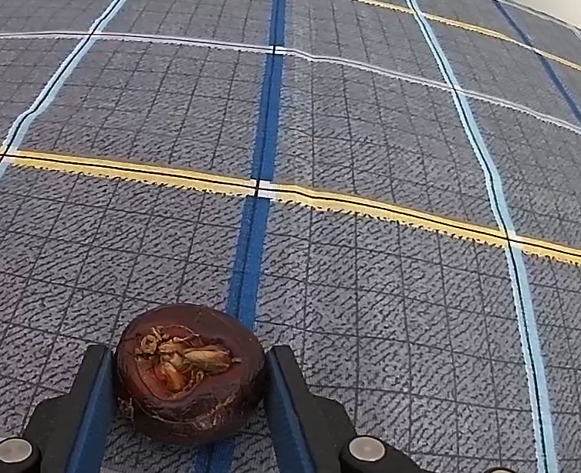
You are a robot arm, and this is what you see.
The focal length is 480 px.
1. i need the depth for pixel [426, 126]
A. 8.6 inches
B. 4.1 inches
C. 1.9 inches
A
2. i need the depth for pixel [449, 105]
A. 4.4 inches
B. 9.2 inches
B
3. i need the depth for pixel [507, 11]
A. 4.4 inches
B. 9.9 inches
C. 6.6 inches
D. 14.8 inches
D
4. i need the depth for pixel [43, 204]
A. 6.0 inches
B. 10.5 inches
A
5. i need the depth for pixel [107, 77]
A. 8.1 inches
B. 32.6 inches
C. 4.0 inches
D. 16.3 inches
A
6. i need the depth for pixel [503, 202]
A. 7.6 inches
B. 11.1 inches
A
